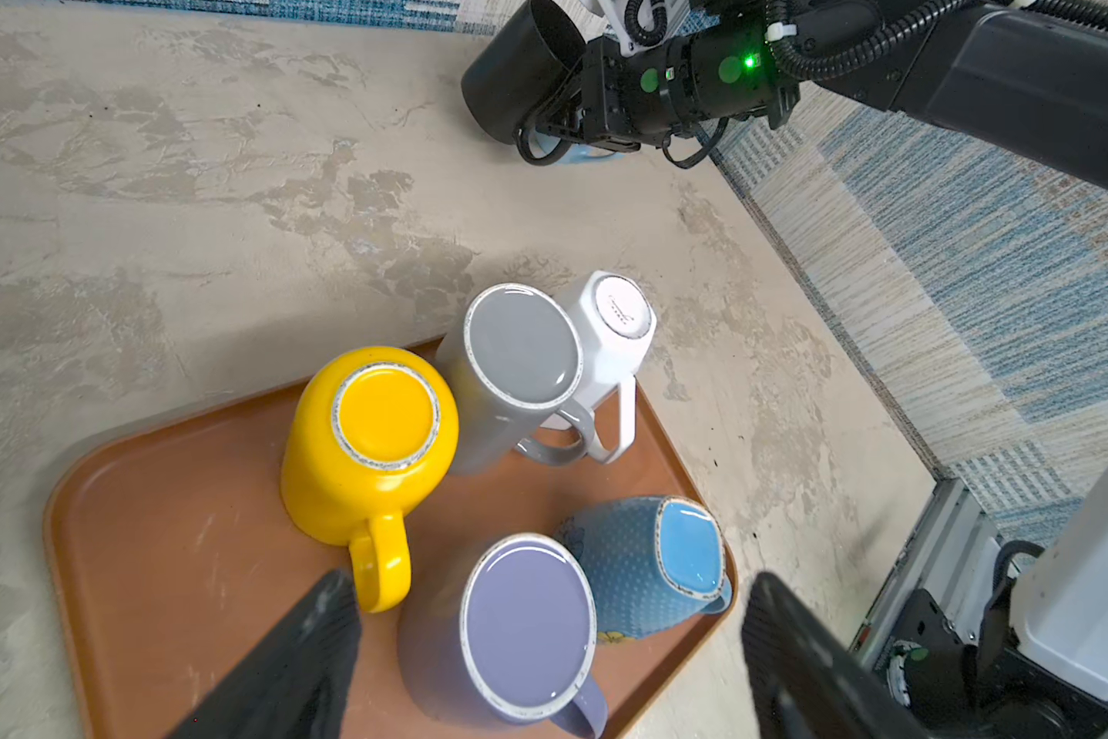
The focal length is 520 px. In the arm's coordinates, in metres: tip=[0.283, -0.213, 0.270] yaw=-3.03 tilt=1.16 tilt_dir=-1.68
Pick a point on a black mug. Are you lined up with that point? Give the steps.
Black mug: pixel (522, 72)
Spot straight below the gripper: (339, 686)
Gap right in the image ≈ 0.040 m
Gap up in the image ≈ 0.400 m
Image right, in the arm's axes = (cos(yaw), sin(yaw)) = (cos(-3.03), sin(-3.03)) = (-0.994, -0.111)
Image up, in the arm's axes = (-sin(yaw), cos(yaw)) = (0.111, -0.994)
Move = gap right × image right + gap up × image up = 0.040 × (-0.994, -0.111) + 0.400 × (0.111, -0.994) = (0.005, -0.402) m
Goal = tip + move = (0.283, -0.213) + (0.005, -0.402) = (0.288, -0.615) m
Length of the move = √(0.005² + (-0.402)²) = 0.402 m
Lined up (within 0.02 m)? 0.402 ≥ 0.02, so no
